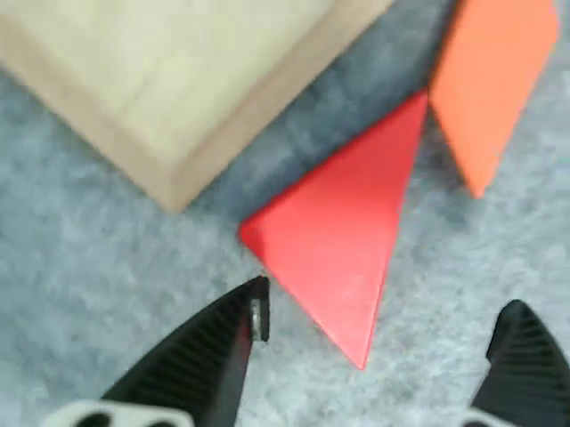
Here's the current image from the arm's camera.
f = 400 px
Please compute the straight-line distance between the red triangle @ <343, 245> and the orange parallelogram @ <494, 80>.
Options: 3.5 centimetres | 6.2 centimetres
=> 6.2 centimetres
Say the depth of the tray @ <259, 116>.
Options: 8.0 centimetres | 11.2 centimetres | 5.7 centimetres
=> 11.2 centimetres
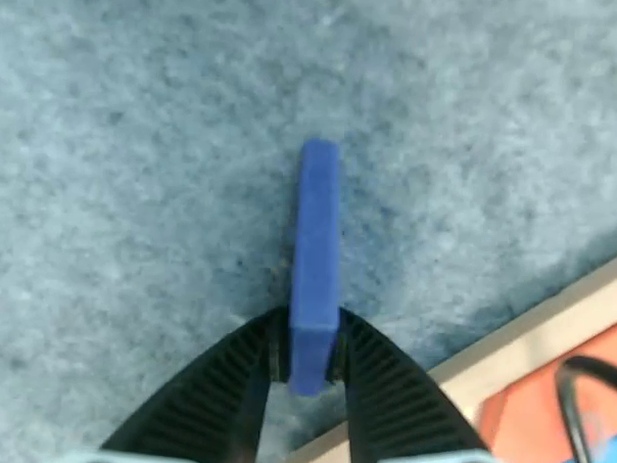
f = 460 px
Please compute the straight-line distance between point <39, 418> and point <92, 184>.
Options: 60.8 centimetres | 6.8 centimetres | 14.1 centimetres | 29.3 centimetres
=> 6.8 centimetres
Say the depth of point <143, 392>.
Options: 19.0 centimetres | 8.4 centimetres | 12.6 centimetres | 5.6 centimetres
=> 12.6 centimetres
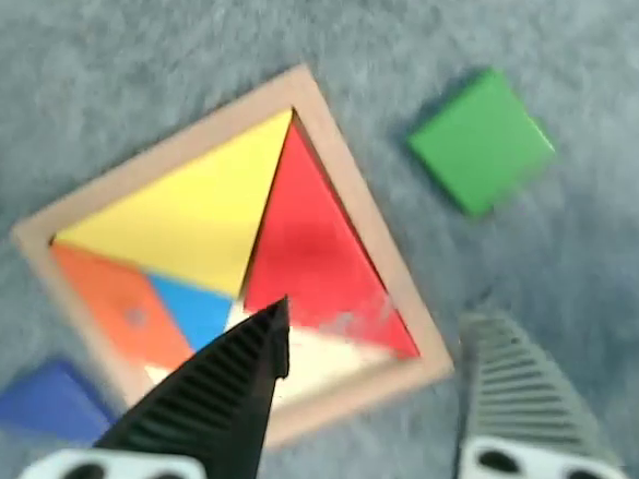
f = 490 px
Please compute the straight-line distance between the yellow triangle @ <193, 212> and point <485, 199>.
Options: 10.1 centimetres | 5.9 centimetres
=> 10.1 centimetres
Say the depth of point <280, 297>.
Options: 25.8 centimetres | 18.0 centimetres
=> 18.0 centimetres
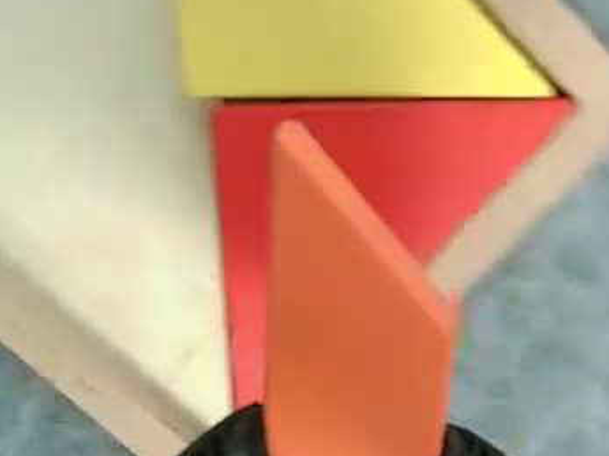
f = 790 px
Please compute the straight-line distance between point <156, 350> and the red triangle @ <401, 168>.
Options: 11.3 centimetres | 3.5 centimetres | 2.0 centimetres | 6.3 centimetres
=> 6.3 centimetres
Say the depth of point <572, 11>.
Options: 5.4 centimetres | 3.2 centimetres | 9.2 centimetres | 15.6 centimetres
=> 15.6 centimetres
